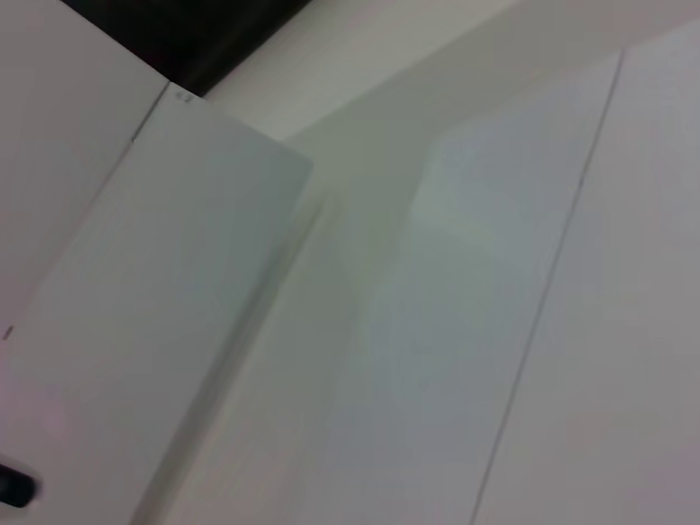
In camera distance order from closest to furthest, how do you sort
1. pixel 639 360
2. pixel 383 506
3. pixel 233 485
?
pixel 639 360 < pixel 383 506 < pixel 233 485

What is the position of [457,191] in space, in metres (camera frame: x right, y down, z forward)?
(0.149, -0.098, 0.941)

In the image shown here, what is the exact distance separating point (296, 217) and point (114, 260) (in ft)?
1.18

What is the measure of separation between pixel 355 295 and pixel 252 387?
247mm

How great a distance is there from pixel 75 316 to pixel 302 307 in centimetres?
35.1

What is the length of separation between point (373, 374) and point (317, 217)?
0.44 metres

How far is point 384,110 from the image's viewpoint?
126.0cm

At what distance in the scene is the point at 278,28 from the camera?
7.158 feet

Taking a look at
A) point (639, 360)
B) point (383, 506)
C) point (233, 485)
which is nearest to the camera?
point (639, 360)

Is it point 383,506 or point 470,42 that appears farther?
point 470,42

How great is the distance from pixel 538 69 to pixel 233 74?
1.59 meters

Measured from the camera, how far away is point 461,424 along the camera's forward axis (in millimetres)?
720

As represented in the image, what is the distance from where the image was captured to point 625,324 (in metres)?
0.62

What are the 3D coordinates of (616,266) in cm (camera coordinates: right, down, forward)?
(25.9, 0.4, 66.5)

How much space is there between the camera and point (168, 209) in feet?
3.83

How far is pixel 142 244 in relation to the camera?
1138mm

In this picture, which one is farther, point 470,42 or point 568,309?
point 470,42

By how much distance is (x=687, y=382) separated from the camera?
21.70 inches

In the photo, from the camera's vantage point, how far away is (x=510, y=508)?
62.6 centimetres

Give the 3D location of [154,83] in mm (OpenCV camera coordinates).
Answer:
(-339, -311, 1200)

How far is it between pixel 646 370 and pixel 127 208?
85.2 centimetres

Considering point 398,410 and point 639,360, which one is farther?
point 398,410

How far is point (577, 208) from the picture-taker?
74.4 centimetres
